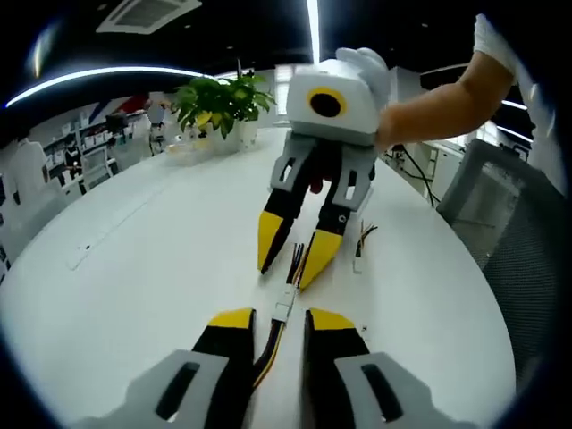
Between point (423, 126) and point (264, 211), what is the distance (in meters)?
0.243

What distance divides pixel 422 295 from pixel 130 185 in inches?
28.48

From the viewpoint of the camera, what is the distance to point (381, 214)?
0.254 meters

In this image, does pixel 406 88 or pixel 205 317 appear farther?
pixel 406 88

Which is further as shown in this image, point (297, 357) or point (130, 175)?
point (130, 175)

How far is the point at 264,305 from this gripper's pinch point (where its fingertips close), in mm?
24

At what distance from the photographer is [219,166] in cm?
49.3

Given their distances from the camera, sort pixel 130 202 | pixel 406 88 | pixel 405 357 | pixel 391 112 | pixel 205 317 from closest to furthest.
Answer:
1. pixel 405 357
2. pixel 205 317
3. pixel 391 112
4. pixel 130 202
5. pixel 406 88

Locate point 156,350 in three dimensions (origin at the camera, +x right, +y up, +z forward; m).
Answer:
(-0.096, -0.097, 0.094)

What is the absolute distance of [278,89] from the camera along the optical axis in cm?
463.9

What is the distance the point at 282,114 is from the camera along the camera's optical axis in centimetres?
493.7

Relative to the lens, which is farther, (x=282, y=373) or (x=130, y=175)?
(x=130, y=175)

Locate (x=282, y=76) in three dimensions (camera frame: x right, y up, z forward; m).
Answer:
(-0.013, 4.365, 4.412)

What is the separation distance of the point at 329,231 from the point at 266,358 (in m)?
0.101

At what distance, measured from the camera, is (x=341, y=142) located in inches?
6.02

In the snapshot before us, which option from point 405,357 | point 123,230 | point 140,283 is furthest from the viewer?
point 123,230

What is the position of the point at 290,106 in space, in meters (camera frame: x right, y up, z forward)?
(0.005, 0.093, 0.132)

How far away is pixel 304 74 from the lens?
0.105 meters

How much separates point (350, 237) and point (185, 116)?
26.93 inches

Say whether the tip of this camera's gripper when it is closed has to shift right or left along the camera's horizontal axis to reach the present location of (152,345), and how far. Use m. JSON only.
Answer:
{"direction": "left", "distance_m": 0.099}

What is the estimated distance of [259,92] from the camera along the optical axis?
56.6 cm

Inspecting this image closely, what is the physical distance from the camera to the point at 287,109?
137 millimetres

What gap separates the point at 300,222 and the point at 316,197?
8.4 cm

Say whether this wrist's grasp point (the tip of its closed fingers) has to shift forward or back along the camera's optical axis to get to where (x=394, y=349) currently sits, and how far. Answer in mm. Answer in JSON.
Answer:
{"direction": "back", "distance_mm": 29}

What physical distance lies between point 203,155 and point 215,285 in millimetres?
551

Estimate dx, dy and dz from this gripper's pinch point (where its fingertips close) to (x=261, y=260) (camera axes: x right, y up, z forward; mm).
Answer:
(-15, 20, 25)

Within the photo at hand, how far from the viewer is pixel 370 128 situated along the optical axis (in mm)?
121
